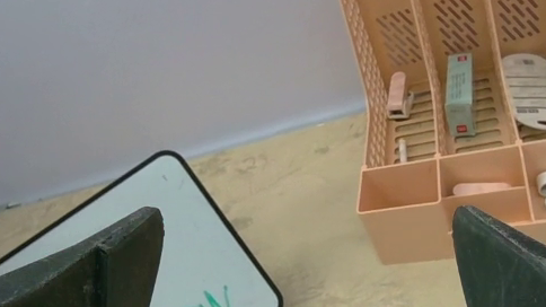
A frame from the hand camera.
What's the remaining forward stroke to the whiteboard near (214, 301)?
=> ~121 mm
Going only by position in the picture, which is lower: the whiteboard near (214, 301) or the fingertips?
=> the whiteboard near (214, 301)
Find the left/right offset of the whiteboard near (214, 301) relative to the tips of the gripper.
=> left 97 mm
